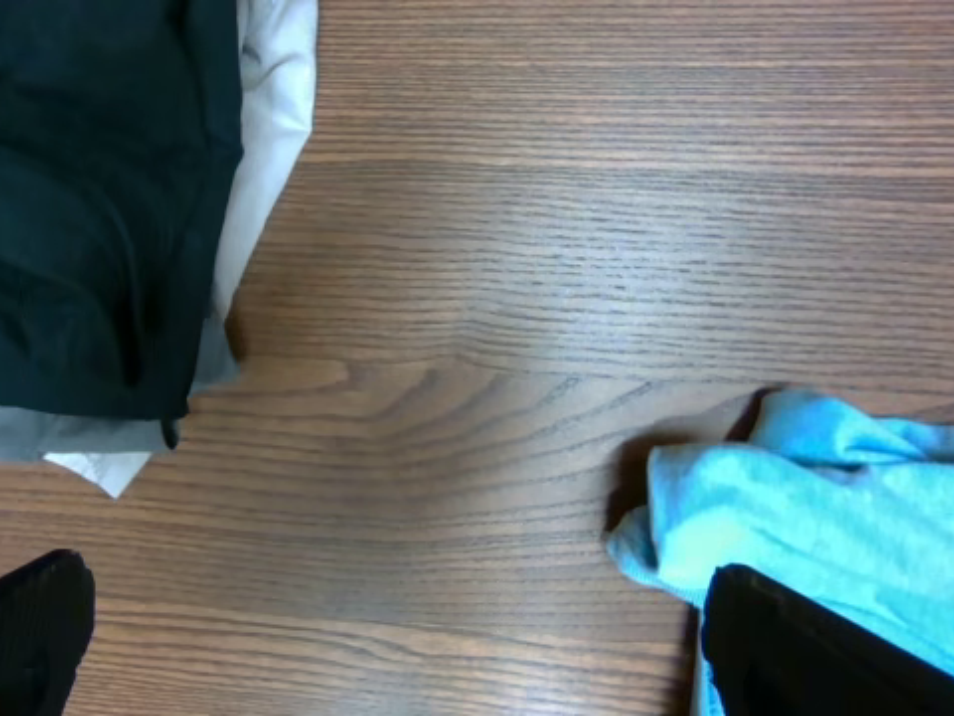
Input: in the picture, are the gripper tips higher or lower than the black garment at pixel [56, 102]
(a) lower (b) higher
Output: a
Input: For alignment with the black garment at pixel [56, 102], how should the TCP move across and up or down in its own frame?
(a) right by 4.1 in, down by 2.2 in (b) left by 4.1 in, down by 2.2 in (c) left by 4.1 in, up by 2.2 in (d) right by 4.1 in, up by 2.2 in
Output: c
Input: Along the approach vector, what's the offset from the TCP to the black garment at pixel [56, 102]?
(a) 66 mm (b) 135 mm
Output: b
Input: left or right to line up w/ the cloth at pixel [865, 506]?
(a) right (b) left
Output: a
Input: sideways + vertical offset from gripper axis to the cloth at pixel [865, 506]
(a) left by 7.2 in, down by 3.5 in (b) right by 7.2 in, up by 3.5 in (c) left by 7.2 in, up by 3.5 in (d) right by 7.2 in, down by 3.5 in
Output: d
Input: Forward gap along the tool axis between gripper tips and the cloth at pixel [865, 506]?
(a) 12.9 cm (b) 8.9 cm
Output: a
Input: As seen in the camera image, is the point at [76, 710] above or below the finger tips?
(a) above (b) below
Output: b
